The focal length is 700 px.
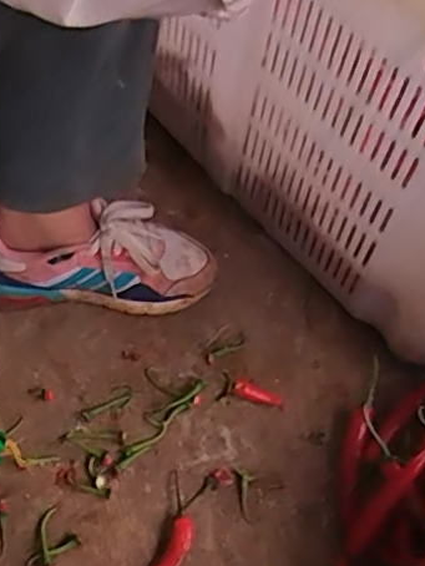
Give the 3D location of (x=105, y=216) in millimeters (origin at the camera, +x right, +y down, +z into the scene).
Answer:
(-94, -57, 611)

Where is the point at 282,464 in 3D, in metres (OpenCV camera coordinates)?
(0.061, 0.160, 0.611)

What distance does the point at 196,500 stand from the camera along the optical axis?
57.4 centimetres

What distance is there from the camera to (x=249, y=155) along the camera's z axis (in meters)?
0.71

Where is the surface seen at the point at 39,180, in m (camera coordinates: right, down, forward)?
(-0.136, -0.079, 0.548)

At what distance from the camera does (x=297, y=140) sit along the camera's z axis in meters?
0.64

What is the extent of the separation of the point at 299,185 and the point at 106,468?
308mm

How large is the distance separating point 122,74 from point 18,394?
284mm

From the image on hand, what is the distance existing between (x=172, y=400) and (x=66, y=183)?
0.21 metres

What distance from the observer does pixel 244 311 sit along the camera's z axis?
2.274ft

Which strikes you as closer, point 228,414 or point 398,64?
point 398,64

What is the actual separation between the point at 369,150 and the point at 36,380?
1.114 ft

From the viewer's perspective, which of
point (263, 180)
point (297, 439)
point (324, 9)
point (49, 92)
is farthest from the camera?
point (263, 180)

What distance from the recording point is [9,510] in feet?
1.78

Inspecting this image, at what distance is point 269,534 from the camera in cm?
57.1

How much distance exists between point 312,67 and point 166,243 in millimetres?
197

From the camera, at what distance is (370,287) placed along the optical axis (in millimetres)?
659

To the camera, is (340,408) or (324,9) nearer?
(324,9)

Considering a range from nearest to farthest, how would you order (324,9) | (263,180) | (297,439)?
(324,9)
(297,439)
(263,180)

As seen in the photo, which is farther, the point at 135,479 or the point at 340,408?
the point at 340,408

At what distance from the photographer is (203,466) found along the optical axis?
0.59 m

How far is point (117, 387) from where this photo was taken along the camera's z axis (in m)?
0.62

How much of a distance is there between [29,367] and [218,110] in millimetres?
309
